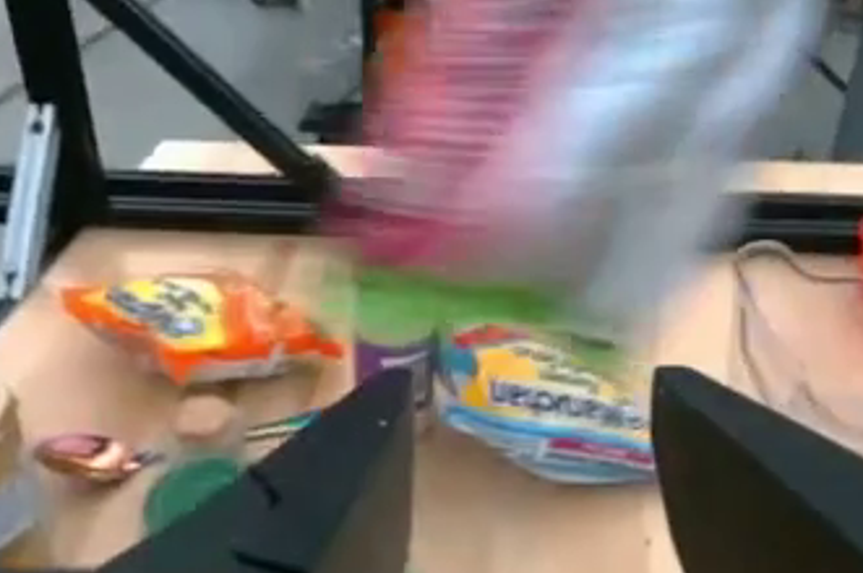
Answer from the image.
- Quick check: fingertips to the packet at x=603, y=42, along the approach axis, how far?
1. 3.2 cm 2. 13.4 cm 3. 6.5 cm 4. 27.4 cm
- 1
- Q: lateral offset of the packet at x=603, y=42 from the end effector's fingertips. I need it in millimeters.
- Right 12 mm
